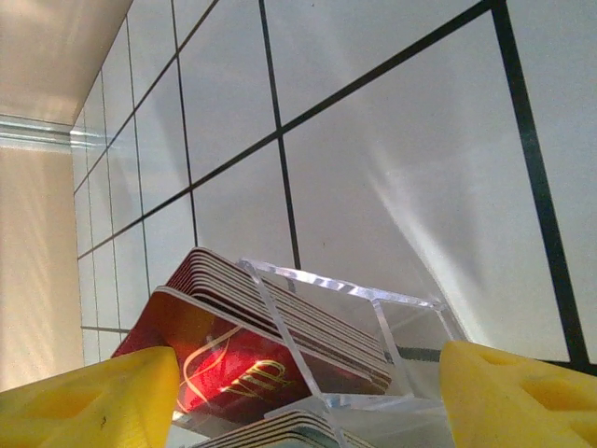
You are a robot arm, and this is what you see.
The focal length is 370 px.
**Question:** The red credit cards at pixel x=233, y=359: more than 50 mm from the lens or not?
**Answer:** yes

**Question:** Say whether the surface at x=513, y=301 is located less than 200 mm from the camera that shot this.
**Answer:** yes

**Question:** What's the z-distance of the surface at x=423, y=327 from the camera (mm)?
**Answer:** 120 mm

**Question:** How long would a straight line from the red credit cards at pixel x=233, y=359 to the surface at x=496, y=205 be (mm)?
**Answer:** 85 mm

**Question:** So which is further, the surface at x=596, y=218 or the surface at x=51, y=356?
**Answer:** the surface at x=51, y=356

